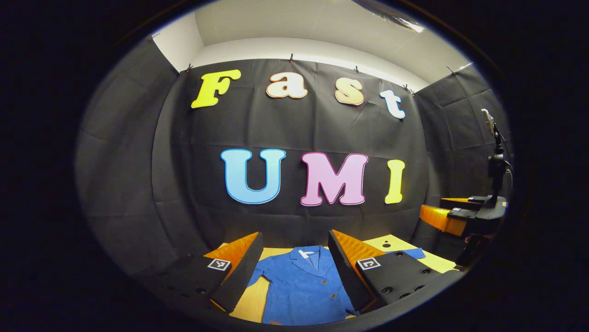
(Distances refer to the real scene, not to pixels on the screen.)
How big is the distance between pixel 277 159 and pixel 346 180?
14.70 inches

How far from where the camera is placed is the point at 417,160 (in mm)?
753

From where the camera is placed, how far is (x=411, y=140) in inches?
29.24

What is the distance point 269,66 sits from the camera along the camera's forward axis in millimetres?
663

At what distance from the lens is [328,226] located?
2.463 ft

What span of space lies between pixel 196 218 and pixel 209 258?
2.872ft

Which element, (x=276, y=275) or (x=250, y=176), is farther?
(x=250, y=176)

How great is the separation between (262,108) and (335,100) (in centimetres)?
39.8

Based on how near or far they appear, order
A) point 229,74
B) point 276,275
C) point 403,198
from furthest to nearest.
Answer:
point 403,198 > point 229,74 > point 276,275

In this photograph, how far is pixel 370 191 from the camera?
0.743m

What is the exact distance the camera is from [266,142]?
706 millimetres

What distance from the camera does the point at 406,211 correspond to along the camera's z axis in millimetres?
774

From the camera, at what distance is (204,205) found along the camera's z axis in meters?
0.707

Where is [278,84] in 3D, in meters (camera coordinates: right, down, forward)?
(-0.088, -0.546, 0.681)

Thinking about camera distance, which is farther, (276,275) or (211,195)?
(211,195)

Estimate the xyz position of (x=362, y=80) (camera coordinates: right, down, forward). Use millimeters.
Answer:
(448, -669, 714)

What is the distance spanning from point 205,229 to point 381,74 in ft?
5.784
